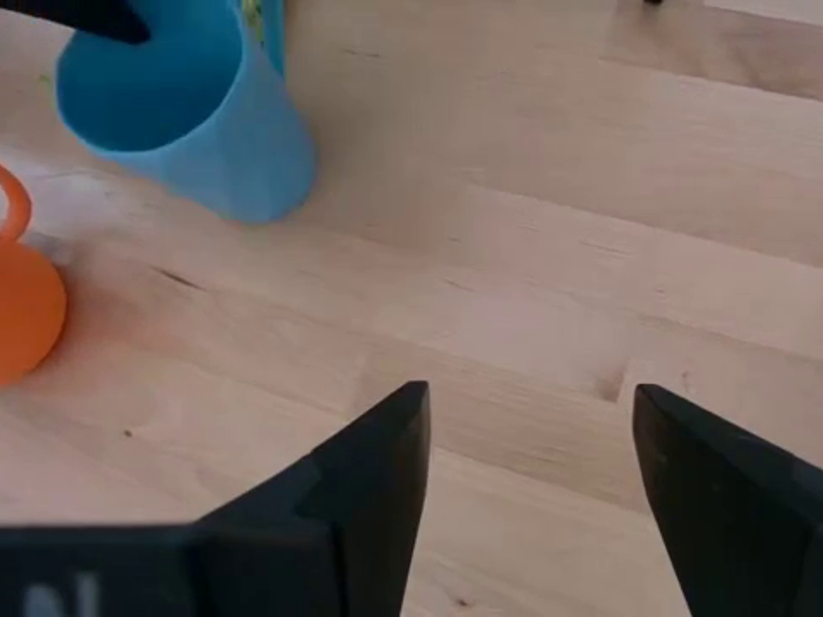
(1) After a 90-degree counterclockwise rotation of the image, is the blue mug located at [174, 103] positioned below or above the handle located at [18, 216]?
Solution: above
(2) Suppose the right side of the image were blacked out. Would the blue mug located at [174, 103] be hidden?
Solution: no
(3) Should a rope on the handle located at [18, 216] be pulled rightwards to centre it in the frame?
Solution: yes
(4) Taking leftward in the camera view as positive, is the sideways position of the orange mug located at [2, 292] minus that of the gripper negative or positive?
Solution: positive
